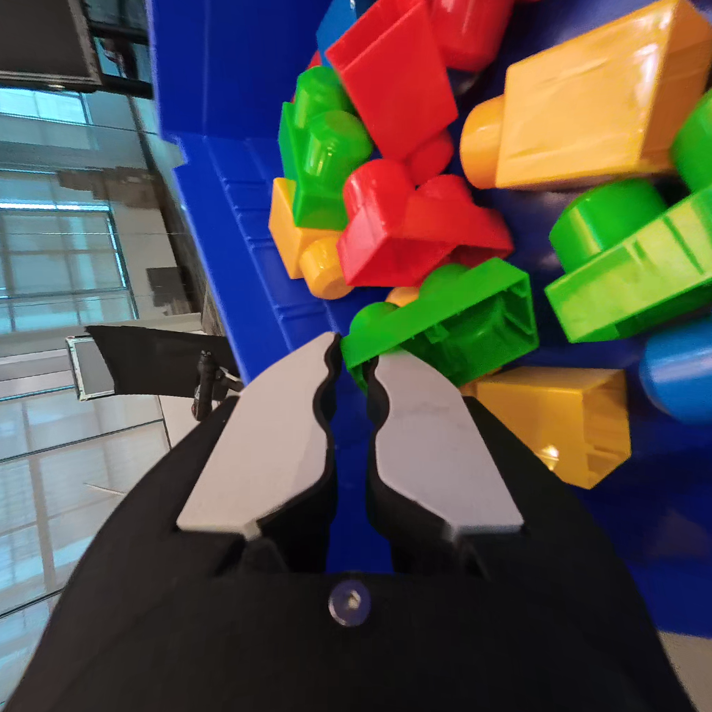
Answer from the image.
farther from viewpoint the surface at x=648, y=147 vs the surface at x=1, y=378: the surface at x=1, y=378
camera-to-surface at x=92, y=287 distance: 483.0 centimetres
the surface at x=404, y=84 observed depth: 12.3 centimetres
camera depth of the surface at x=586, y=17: 11.1 centimetres
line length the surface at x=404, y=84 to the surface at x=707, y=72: 8.3 centimetres
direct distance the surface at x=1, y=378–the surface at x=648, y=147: 572.4 centimetres
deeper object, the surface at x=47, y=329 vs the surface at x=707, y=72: the surface at x=47, y=329
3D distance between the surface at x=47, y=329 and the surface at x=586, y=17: 555.7 centimetres
